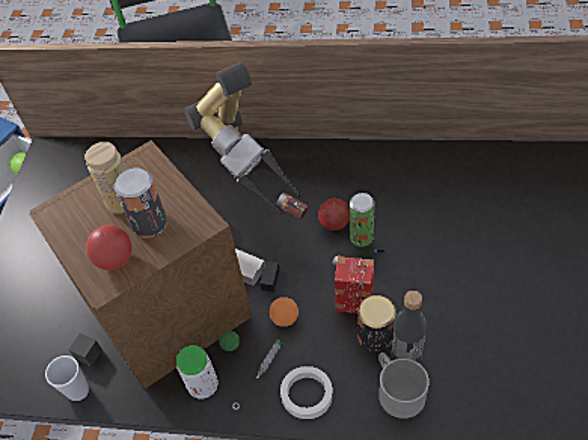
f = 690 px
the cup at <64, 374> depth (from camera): 1.4 metres
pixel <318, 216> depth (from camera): 1.6 metres
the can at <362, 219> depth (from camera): 1.5 metres
